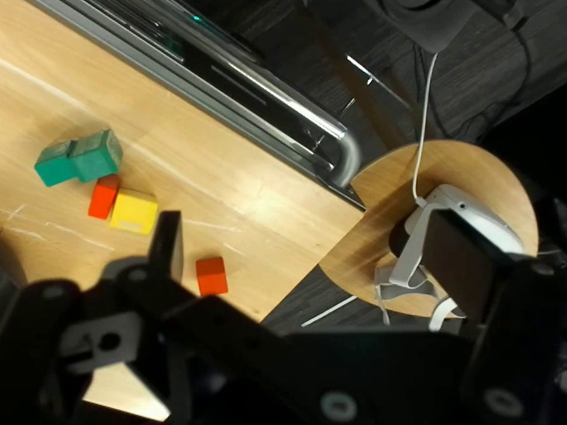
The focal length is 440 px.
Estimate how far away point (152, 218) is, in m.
0.436
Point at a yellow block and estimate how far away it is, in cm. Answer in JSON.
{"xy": [134, 214], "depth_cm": 43.1}
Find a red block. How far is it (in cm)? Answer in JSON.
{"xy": [107, 183], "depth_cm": 42.7}
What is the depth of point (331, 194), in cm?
48.9
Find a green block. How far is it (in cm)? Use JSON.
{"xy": [54, 167], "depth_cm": 39.1}
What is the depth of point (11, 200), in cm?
44.5
